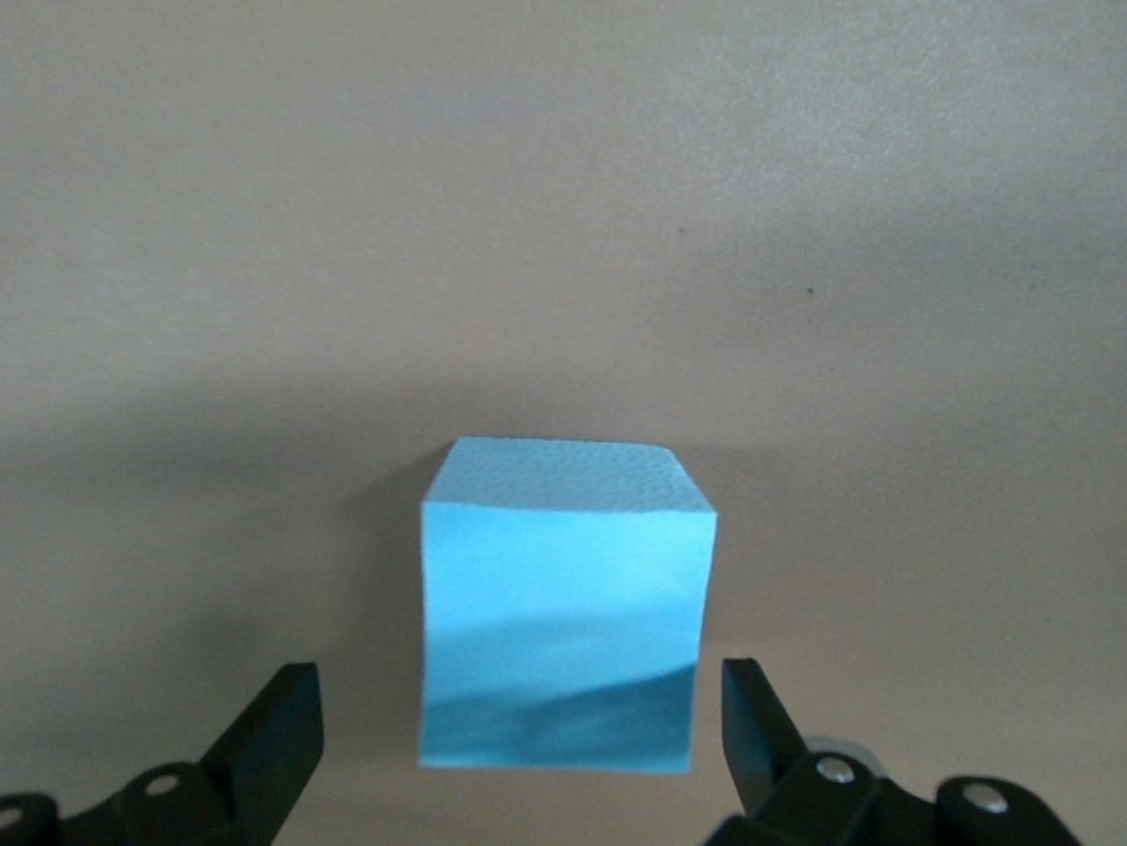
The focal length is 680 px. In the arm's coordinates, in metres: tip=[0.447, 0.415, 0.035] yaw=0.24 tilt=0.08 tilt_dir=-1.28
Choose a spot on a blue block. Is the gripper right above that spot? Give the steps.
Blue block: at (564, 608)
Where the gripper would land: (523, 674)
Error right in the picture ≈ 0.010 m
Error up in the picture ≈ 0.027 m
Picture right, in the arm's axes = (cos(yaw), sin(yaw)) = (cos(0.24), sin(0.24)) = (0.971, 0.238)
Picture up, in the arm's axes = (-sin(yaw), cos(yaw)) = (-0.238, 0.971)
Move = error right × picture right + error up × picture up = 0.010 × (0.971, 0.238) + 0.027 × (-0.238, 0.971) = (0.003, 0.029) m
New position = tip + move = (0.447, 0.415) + (0.003, 0.029) = (0.450, 0.444) m
Distance to move = √(0.003² + 0.029²) = 0.029 m
Lined up (within 0.02 m)? 0.029 ≥ 0.02, so no
